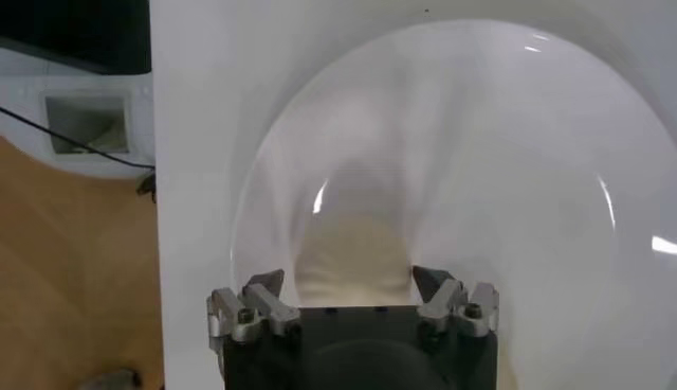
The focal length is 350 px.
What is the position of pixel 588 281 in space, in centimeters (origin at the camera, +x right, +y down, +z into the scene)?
(18.5, 6.0, 25.8)

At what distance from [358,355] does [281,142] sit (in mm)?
146

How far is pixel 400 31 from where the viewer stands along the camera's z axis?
0.225m

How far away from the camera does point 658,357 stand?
9.69 inches

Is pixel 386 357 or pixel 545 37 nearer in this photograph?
pixel 386 357

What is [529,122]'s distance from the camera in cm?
24.6

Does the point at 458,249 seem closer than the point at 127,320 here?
Yes

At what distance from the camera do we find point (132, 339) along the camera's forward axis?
40.84 inches

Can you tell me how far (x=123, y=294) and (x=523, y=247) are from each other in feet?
3.696

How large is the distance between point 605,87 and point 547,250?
0.118 m

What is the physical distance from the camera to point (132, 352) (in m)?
1.039

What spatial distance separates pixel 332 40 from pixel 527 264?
8.66 inches

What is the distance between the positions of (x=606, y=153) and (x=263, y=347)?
0.259m

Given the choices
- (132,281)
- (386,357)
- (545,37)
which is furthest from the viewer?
(132,281)

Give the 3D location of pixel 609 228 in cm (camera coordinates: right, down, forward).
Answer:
(19.7, 2.0, 25.3)

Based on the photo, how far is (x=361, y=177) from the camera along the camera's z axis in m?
0.252

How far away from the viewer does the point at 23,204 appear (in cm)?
101.4

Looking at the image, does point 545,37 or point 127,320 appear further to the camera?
point 127,320

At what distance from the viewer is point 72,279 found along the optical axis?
3.373 ft

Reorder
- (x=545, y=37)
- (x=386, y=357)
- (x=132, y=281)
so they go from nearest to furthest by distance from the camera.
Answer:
1. (x=386, y=357)
2. (x=545, y=37)
3. (x=132, y=281)

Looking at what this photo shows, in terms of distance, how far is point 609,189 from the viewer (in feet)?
0.817

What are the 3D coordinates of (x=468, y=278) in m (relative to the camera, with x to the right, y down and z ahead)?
(0.095, 0.057, 0.260)

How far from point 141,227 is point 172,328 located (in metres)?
0.884
